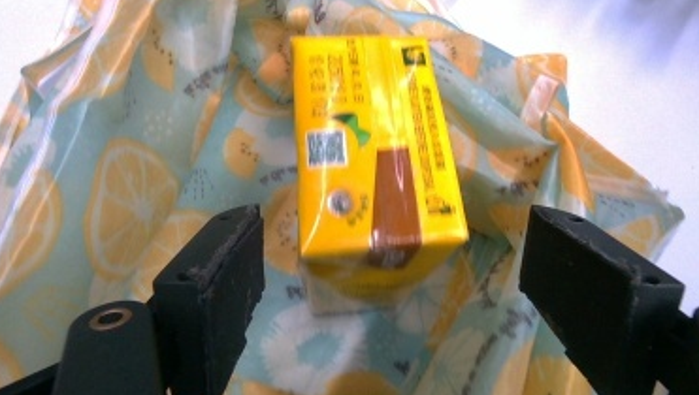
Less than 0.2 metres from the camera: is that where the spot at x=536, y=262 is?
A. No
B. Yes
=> B. Yes
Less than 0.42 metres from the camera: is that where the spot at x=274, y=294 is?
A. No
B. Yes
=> B. Yes
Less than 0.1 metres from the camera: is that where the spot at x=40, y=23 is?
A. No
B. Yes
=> A. No
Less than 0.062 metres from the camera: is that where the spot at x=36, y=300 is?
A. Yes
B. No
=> B. No
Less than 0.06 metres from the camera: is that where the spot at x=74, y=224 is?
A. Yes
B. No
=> B. No
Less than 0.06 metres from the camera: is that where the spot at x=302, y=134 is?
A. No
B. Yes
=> A. No
